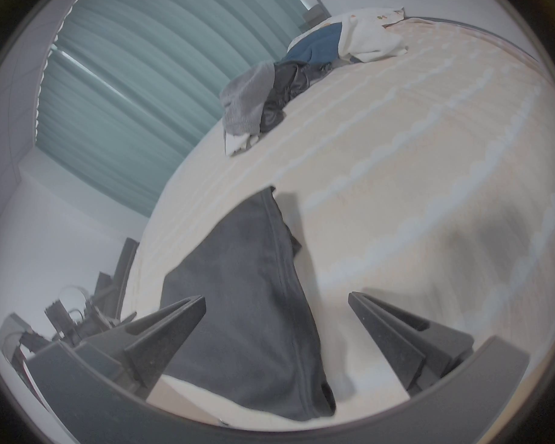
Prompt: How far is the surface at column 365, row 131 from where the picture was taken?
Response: Approximately 154mm

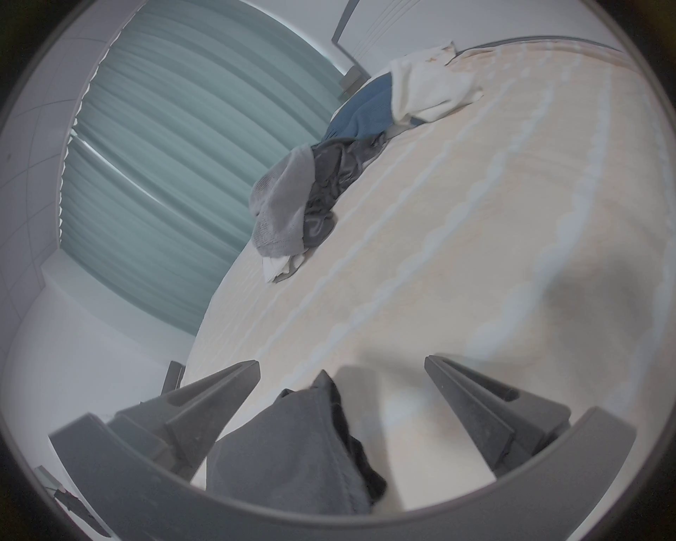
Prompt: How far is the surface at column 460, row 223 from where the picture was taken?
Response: Approximately 118mm

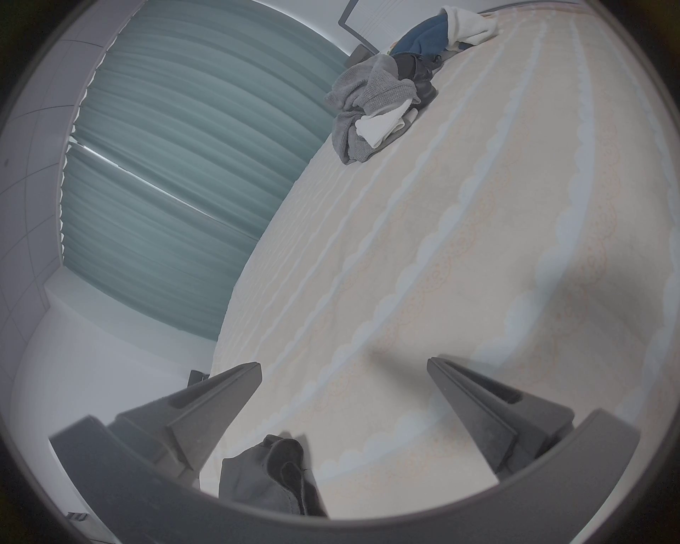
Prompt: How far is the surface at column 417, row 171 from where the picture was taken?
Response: Approximately 171mm

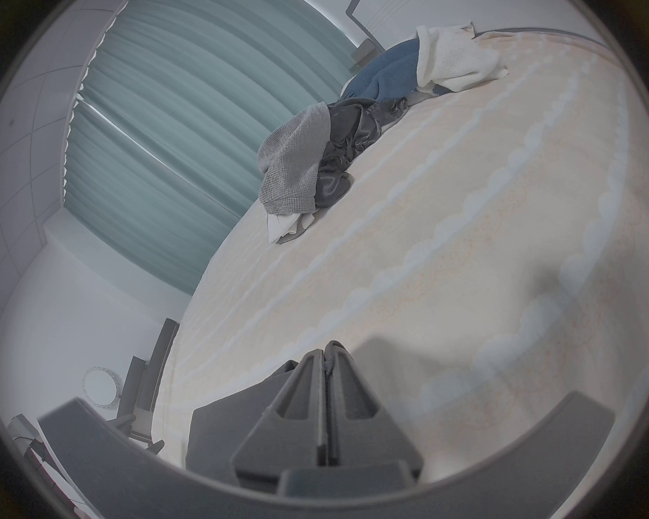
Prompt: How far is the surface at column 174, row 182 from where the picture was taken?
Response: Approximately 1237mm

